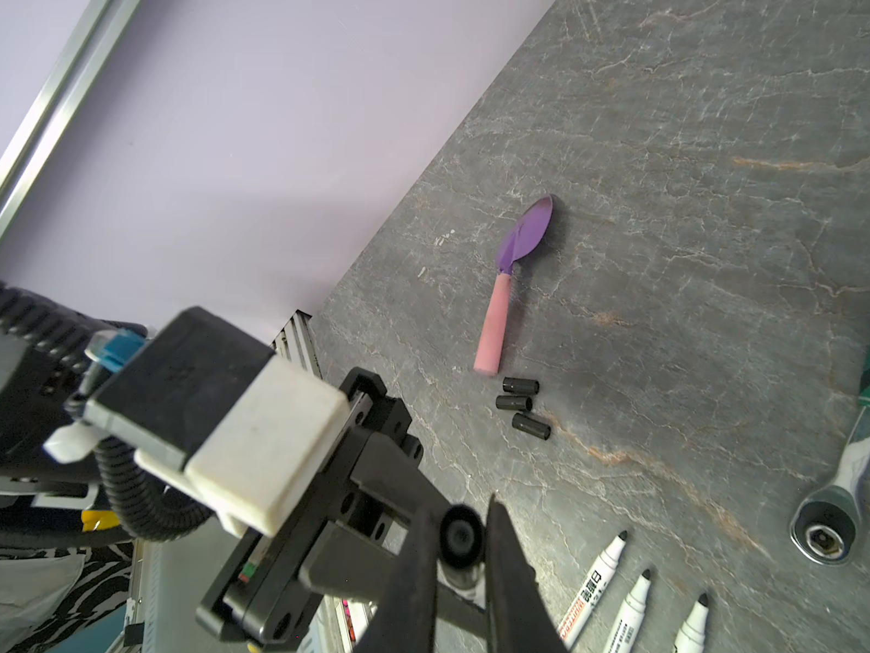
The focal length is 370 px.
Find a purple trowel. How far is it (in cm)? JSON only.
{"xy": [523, 238], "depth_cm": 40.2}
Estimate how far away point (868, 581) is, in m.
0.197
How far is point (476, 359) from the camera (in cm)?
37.6
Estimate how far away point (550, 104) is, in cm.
48.5
